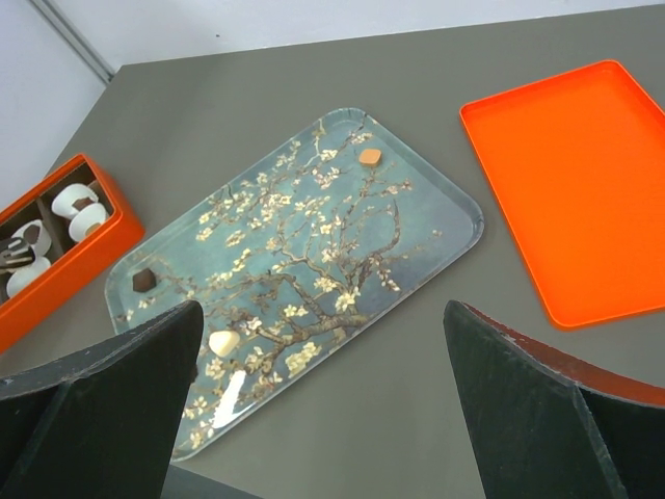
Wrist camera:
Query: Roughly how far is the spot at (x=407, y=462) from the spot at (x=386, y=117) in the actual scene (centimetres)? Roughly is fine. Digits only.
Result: 45
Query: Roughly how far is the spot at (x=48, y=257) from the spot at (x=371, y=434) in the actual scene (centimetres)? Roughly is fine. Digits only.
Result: 56
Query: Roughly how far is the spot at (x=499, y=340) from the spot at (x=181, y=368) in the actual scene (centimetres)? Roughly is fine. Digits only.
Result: 9
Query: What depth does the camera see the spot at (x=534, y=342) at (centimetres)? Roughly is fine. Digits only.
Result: 10
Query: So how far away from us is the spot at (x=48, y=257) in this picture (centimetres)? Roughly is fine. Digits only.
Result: 63
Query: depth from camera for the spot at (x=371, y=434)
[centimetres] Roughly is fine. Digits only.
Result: 39
